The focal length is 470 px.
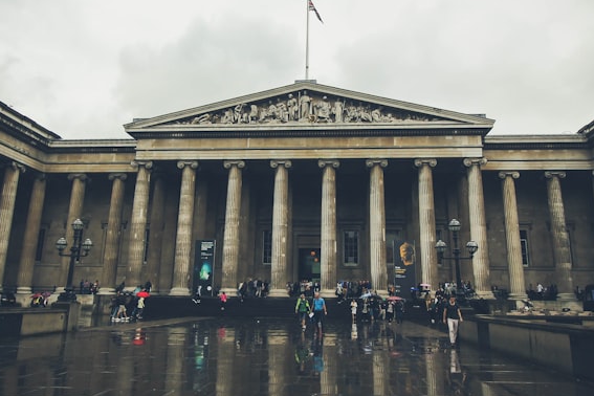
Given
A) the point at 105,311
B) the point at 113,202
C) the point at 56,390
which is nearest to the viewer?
the point at 56,390

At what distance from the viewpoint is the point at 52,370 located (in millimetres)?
8981

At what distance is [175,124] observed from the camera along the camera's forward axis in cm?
3264

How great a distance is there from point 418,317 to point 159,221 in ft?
62.9

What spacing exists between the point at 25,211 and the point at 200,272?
702 inches

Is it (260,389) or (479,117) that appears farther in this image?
(479,117)

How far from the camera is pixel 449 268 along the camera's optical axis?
3425cm

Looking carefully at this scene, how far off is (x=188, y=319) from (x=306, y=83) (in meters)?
16.8

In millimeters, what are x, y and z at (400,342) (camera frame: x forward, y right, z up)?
(15199, 3305, -4553)

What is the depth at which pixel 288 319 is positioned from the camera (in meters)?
26.0

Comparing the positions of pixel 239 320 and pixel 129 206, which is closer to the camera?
pixel 239 320

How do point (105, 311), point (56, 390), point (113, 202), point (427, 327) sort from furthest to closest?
1. point (113, 202)
2. point (105, 311)
3. point (427, 327)
4. point (56, 390)

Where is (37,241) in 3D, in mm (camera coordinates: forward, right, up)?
(37321, -20118, -3310)

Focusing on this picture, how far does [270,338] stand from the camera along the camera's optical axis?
51.1ft

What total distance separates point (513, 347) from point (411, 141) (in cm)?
2097

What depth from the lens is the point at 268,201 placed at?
3737cm

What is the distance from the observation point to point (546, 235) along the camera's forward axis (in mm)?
35664

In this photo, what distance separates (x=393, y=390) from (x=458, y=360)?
164 inches

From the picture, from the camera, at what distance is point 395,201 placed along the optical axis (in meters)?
36.7

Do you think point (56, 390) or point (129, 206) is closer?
point (56, 390)

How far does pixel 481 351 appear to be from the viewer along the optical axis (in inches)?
514

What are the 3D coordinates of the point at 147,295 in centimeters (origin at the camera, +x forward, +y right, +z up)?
(2695, -837, -544)

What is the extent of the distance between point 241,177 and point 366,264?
38.7ft
